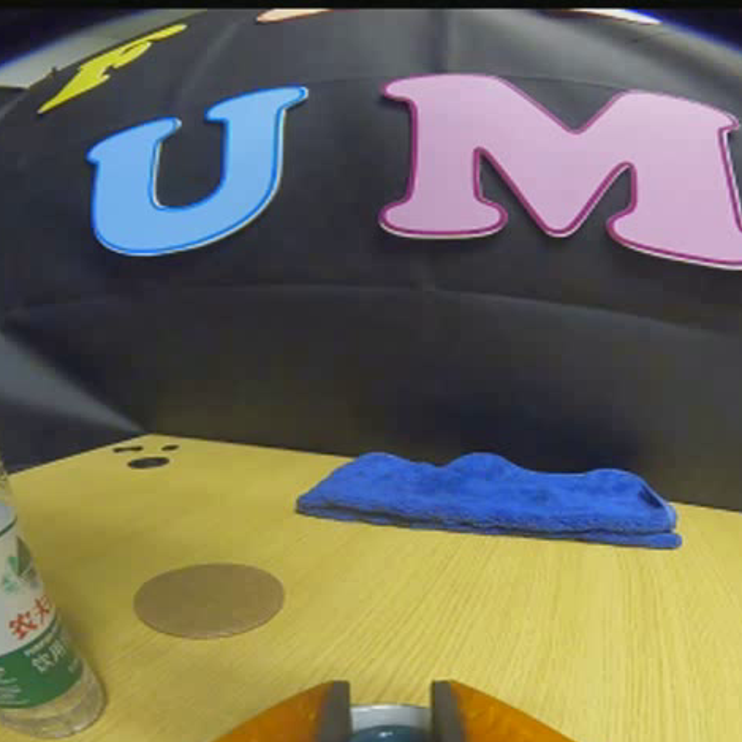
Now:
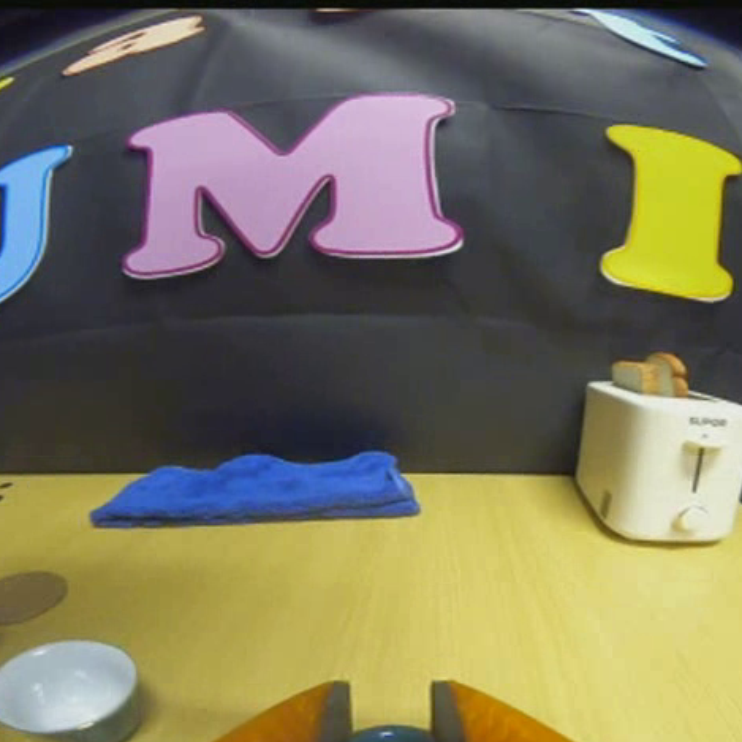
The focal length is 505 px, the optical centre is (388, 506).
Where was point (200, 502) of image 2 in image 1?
[442, 502]
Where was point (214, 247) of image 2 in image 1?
[495, 215]
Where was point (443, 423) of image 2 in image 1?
[705, 451]
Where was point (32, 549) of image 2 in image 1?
[221, 534]
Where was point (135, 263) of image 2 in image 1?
[395, 218]
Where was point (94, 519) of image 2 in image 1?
[301, 505]
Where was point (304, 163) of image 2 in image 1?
[598, 146]
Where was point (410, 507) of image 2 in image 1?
[672, 539]
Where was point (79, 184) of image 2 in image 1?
[321, 128]
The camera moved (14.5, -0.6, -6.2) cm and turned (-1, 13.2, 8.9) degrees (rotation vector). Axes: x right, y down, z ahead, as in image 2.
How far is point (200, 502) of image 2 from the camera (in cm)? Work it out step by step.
Same point in image 1: (442, 502)
Lens distortion: too large to triangulate
Depth by eye ≈ 51.8 cm
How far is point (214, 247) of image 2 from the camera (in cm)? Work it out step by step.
Same point in image 1: (495, 215)
Lens distortion: too large to triangulate
Depth by eye ≈ 46.4 cm
